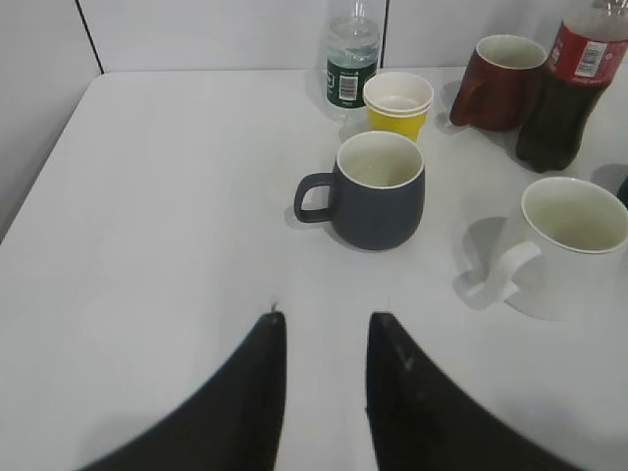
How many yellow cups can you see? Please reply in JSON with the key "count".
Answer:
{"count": 1}
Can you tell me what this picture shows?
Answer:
Several cups and mugs in different colors stand with some bottles on a white surface, with the dark tips of a gripper visible at the bottom.
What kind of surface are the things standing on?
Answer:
They are standing on a plain, smooth white surface.
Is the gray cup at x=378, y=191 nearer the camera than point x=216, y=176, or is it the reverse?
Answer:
the gray cup at x=378, y=191
